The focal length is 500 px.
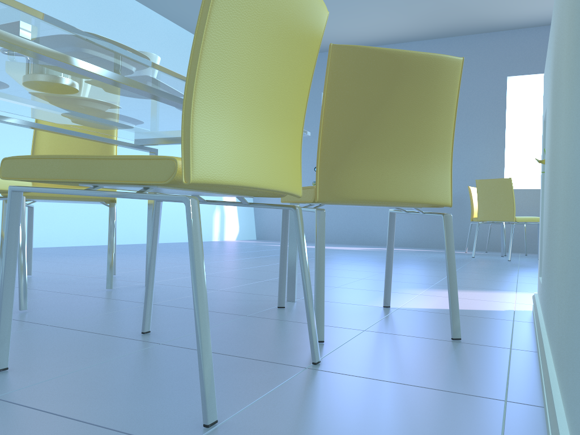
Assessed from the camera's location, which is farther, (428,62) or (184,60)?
(184,60)

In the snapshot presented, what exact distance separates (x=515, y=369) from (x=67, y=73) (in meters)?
1.10

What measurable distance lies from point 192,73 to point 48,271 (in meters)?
2.05

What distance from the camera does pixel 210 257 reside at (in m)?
3.59

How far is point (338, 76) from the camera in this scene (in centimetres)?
118

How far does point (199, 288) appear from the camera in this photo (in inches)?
27.4

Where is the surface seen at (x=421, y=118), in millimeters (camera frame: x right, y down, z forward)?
(323, -245, 1237)

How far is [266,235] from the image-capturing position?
6.90m

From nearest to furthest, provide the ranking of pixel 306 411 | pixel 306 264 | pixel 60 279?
pixel 306 411 → pixel 306 264 → pixel 60 279

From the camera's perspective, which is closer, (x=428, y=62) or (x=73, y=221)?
(x=428, y=62)

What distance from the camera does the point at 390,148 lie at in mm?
1232

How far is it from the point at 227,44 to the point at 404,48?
232 inches

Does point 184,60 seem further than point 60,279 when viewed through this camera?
Yes

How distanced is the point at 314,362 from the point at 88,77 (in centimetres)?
77

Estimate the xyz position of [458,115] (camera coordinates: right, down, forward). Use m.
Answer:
(1.97, -1.19, 5.87)

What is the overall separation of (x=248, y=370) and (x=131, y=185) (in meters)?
0.41

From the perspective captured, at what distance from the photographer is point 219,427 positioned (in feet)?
2.23

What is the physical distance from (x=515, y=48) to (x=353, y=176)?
5317mm

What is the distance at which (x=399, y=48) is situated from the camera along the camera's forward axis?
6.17 meters

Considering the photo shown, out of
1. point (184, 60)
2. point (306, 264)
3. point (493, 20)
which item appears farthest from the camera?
point (184, 60)

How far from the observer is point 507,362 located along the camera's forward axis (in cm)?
105

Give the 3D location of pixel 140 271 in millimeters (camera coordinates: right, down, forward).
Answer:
(-766, 274, 2569)

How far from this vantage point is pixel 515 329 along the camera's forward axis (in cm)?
139
